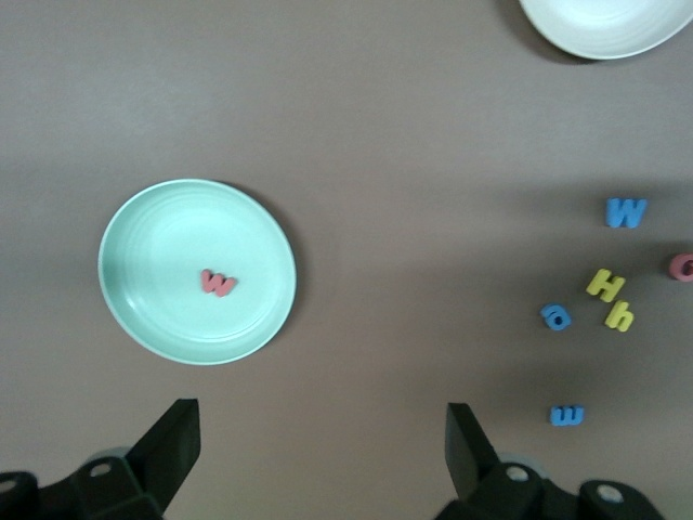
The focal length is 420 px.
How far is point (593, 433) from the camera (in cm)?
53.4
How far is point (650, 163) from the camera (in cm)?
44.3
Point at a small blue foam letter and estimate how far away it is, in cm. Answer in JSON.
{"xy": [626, 211], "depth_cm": 44.8}
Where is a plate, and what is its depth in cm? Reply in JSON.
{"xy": [198, 268], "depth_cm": 45.0}
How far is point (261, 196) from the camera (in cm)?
43.7
